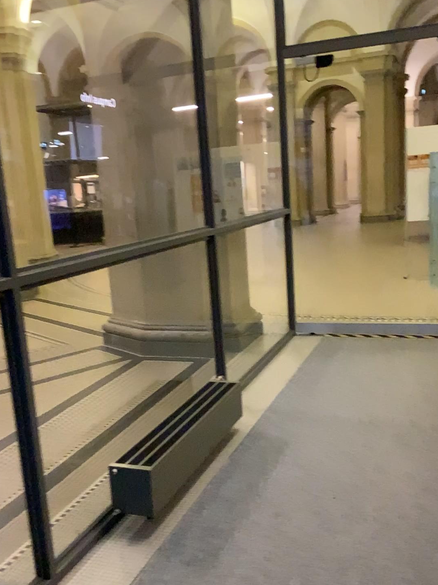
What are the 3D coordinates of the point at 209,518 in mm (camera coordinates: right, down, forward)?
(-40, 951, 2703)

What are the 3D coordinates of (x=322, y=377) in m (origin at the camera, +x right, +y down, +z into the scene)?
(0.71, 0.59, 4.45)

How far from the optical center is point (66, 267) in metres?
2.42

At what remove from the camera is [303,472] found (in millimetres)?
3078

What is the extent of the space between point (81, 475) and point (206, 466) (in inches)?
25.0

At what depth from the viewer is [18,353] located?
2175mm

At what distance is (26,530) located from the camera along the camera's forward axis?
246cm

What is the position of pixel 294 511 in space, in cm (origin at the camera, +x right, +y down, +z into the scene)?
(32, 93, 272)

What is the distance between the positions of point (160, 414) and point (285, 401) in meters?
1.13

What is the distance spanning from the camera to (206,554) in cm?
243

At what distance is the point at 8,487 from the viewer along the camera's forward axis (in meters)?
3.13

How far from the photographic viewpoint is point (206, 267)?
399cm

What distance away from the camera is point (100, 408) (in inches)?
165

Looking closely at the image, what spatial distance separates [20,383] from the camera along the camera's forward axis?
7.15 ft

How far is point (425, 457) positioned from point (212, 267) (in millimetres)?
1656
